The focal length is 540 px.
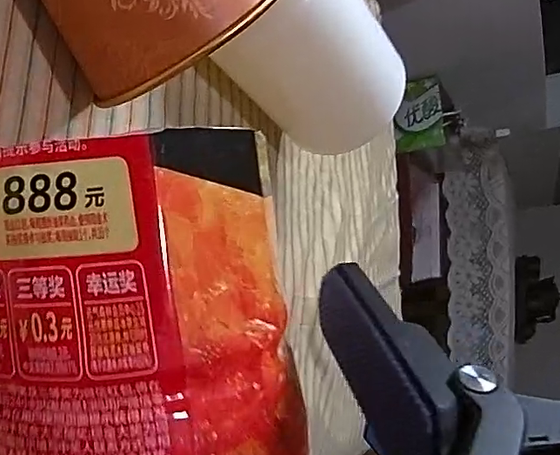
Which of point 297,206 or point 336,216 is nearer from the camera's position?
point 297,206

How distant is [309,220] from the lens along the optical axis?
0.316 meters

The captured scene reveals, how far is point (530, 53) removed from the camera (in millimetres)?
743

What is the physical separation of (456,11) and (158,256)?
65.1 cm

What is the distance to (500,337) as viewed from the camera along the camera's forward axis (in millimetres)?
1162

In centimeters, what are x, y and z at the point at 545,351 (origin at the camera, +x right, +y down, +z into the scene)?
(136.1, 66.2, 241.4)

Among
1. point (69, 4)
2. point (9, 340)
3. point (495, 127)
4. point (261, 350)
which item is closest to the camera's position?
point (9, 340)

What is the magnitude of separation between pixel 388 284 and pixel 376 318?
1.146 ft

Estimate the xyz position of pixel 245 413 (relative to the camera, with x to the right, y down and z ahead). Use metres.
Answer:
(-0.005, 0.035, 0.098)

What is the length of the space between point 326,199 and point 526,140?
3.439 ft

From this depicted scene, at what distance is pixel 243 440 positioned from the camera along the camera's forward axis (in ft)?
0.319

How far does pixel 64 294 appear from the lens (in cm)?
8.3

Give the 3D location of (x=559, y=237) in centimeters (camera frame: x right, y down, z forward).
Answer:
(143.6, 12.0, 246.6)

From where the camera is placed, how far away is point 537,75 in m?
0.827

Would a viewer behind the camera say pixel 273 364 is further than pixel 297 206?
No

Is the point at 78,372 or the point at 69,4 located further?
the point at 69,4

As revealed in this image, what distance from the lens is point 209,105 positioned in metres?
0.232

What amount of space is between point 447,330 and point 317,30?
1.107 m

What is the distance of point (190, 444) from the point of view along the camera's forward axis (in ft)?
0.296

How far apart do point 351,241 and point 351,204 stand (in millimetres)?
27

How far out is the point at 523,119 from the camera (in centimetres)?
104.3

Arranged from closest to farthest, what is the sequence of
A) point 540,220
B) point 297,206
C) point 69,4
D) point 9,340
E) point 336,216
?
point 9,340 < point 69,4 < point 297,206 < point 336,216 < point 540,220

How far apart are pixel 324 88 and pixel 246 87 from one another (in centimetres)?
3.6
